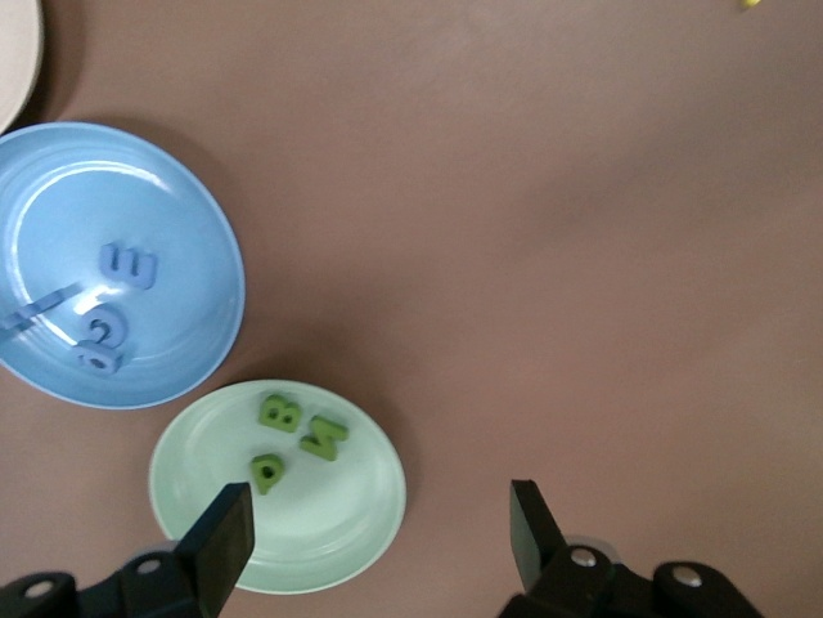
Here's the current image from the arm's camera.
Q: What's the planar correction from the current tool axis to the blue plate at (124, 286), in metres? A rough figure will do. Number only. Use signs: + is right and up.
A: [-0.20, 0.05]
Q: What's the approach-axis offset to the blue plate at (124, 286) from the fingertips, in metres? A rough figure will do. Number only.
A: 0.20
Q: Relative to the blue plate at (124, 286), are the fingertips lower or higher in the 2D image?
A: lower
